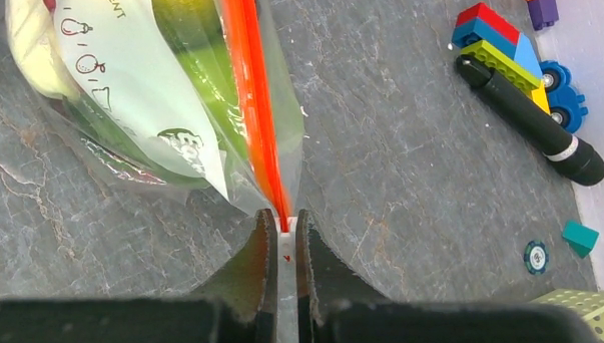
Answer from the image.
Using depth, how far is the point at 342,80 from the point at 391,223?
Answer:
14.6 centimetres
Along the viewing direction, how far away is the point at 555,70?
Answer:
52.2 centimetres
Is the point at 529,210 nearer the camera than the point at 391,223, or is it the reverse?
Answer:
The point at 391,223
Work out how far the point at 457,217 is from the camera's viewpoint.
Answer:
46.2 centimetres
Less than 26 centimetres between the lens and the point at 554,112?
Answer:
No
